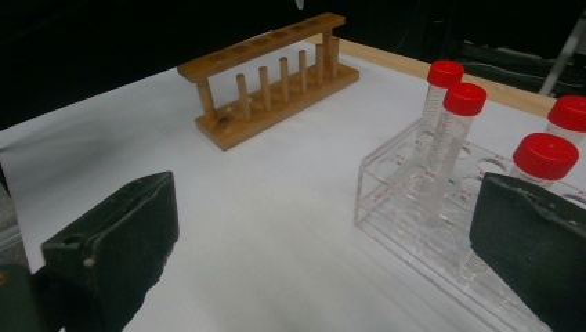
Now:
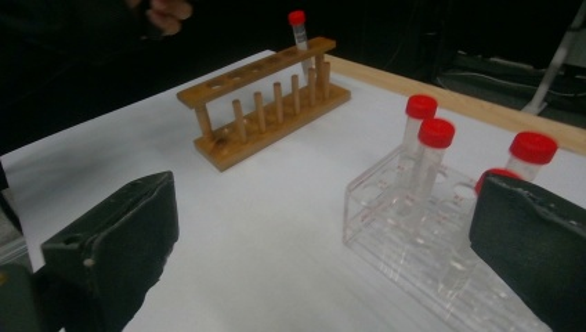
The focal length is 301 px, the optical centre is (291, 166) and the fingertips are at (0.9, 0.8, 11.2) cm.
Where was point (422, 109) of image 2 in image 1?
[447, 75]
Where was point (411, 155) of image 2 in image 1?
[430, 130]
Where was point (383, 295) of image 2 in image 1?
[397, 278]
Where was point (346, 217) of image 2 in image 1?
[358, 196]
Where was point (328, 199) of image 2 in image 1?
[337, 179]
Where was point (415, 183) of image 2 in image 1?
[436, 158]
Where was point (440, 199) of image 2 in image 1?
[463, 175]
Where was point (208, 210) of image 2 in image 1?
[209, 191]
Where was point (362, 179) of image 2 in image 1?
[379, 153]
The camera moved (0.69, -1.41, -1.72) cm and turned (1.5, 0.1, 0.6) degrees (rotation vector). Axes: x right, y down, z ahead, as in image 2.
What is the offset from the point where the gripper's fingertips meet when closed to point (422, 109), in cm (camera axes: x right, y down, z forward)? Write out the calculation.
In image 1: (447, 75)
Lens distortion: small
Corrected for the turn = (447, 75) rotated by (-1.5, -0.1, -0.6) degrees = (444, 82)
Parallax in y = 82 - 109 = -27 px
Pixels from centre = 82 - 166 = -84 px
Depth = (focal length * move down - pixels from centre * move ahead) / parallax = (301 * (-1.41) - (-84) * (-1.72)) / (-27) = (-424.41 - 144.48) / (-27) = -568.89 / (-27) = 21.1 cm
Right of the camera = (x - centre x) * depth / focal length = (422 - 291) * 21.1 / 301 = 9.2 cm
Down from the camera = (y - centre y) * depth / focal length = (109 - 166) * 21.1 / 301 = -4.0 cm
From the fingertips = (right, down, depth) - fingertips = (9.2, -4.0, 21.1) - (0.9, 0.8, 11.2) = (8.3, -4.8, 9.9) cm
Would the fingertips close on that exact spot? no
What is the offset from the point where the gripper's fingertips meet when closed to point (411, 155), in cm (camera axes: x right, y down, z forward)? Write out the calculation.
In image 1: (430, 130)
Lens distortion: small
Corrected for the turn = (430, 130) rotated by (-1.5, -0.1, -0.6) degrees = (429, 137)
Parallax in x = 429 - 411 = 18 px
Pixels from centre = 429 - 291 = 138 px
Depth = (focal length * move right - pixels from centre * move ahead) / parallax = (301 * 0.69 - 138 * (-1.72)) / 18 = (207.69 - (-237.36)) / 18 = 445.05 / 18 = 24.7 cm
Right of the camera = (x - centre x) * depth / focal length = (411 - 291) * 24.7 / 301 = 9.8 cm
Down from the camera = (y - centre y) * depth / focal length = (155 - 166) * 24.7 / 301 = -0.9 cm
From the fingertips = (right, down, depth) - fingertips = (9.8, -0.9, 24.7) - (0.9, 0.8, 11.2) = (8.9, -1.7, 13.5) cm
Would the fingertips close on that exact spot? no
